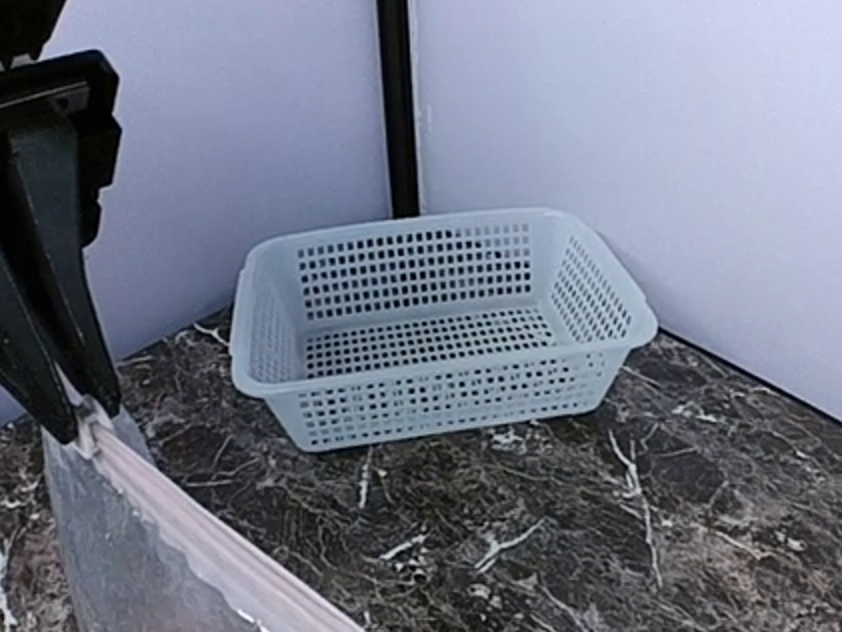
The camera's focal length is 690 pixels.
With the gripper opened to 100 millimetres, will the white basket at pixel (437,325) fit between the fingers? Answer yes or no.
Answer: No.
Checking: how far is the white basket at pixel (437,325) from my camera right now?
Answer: It's about 72.8 centimetres away.
